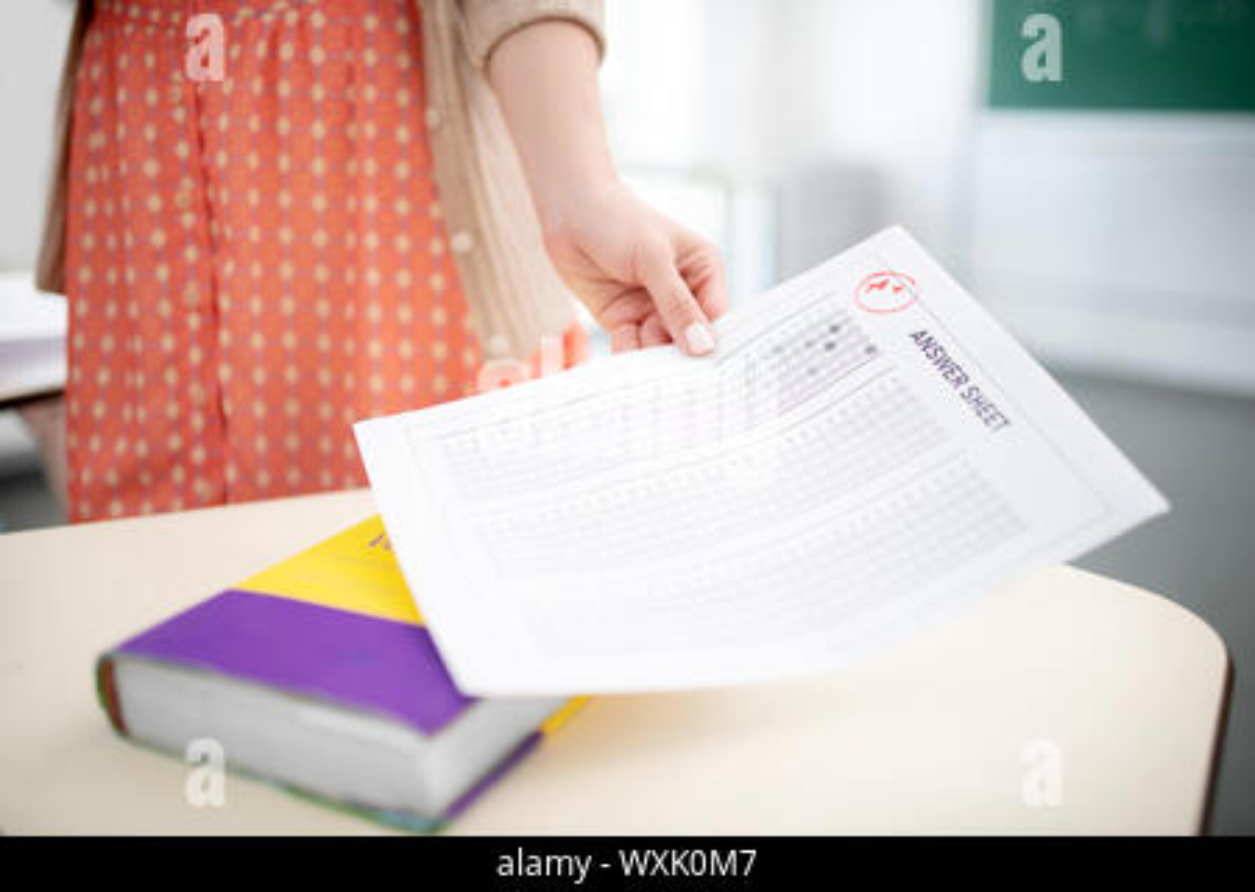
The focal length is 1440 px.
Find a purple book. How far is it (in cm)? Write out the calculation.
Position in the image: (322, 687)
Edge pixels: (115, 648), (539, 737)
Apparent size = sqrt((539 - 115)^2 + (737 - 648)^2) = 433 px
True size: about 16.0 cm
Distance from the camera = focal length * true size / apparent size = 1440 * 16.0 / 433 = 53.2 cm
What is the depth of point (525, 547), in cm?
58.6
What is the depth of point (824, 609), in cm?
55.3
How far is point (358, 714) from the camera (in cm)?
51.0
